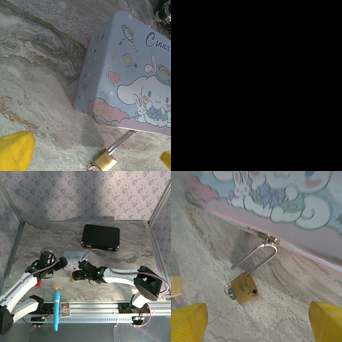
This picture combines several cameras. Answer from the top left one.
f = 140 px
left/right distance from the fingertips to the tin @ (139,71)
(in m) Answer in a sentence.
For the fingers to line up with the tin @ (139,71), the hand should shift 0.042 m to the right.

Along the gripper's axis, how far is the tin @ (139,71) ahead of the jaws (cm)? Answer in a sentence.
The approach depth from the fingertips to the tin @ (139,71) is about 8.9 cm.

